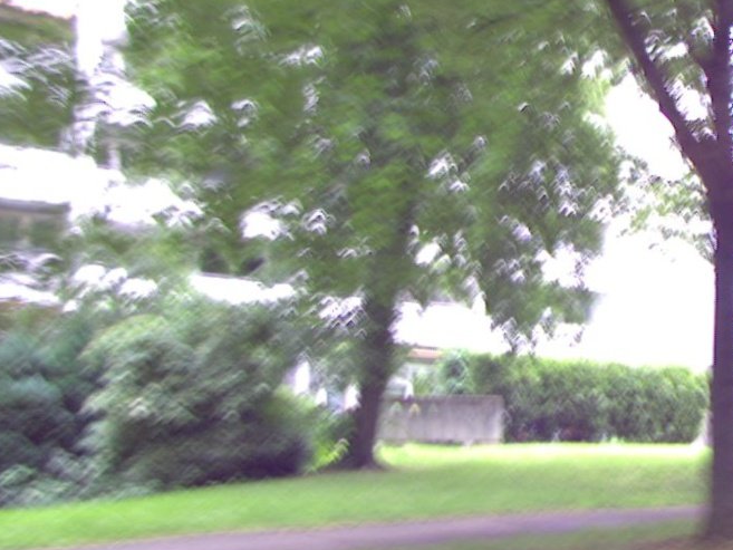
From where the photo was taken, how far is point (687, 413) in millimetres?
31710

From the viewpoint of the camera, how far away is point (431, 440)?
92.3 feet

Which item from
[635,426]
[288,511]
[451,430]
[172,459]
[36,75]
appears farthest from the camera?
[635,426]

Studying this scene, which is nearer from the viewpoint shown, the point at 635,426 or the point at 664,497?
the point at 664,497

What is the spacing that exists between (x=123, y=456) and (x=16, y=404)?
208 centimetres

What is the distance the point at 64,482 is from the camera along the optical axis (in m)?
22.6

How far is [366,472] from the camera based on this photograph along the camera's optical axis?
21523 millimetres

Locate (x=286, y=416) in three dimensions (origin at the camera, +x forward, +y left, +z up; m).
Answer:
(23.15, 1.56, -2.79)

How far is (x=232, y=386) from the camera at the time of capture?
2148 centimetres

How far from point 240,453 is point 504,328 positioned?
707 cm

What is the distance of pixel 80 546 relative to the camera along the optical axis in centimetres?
1225

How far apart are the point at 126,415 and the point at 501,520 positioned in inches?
371

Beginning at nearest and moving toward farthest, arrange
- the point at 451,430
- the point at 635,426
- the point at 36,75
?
the point at 36,75, the point at 451,430, the point at 635,426

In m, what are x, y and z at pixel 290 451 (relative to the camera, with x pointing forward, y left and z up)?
(21.44, 1.38, -3.22)

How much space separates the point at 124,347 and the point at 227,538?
10097mm

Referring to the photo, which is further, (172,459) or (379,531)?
(172,459)

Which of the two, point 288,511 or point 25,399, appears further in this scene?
point 25,399

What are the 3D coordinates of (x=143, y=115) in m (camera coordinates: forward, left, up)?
(9.71, 1.75, 1.23)

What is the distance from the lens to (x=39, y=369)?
2294 cm

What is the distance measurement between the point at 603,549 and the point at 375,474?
11.8 metres

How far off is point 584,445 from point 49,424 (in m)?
13.1

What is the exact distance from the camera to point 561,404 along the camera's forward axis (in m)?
31.4

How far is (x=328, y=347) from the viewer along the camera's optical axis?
68.7ft
